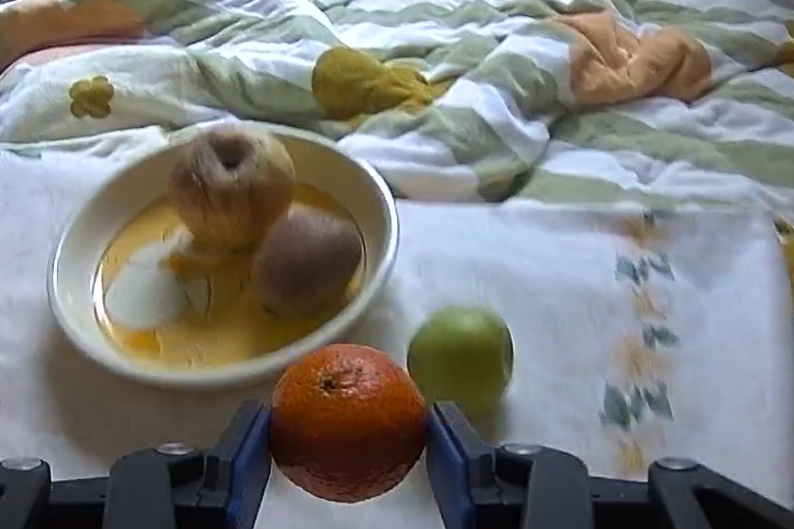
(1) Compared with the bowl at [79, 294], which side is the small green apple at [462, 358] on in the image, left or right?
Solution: right
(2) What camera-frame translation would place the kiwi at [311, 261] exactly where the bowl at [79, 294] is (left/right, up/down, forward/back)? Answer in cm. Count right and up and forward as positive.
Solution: [-13.0, -1.9, +2.6]
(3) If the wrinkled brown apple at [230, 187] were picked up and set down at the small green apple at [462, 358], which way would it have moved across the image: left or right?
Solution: right
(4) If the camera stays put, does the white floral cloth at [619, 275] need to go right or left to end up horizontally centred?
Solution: left
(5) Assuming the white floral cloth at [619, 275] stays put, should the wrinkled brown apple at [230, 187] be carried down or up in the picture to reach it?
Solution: down
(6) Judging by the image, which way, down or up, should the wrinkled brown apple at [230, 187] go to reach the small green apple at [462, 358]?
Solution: down
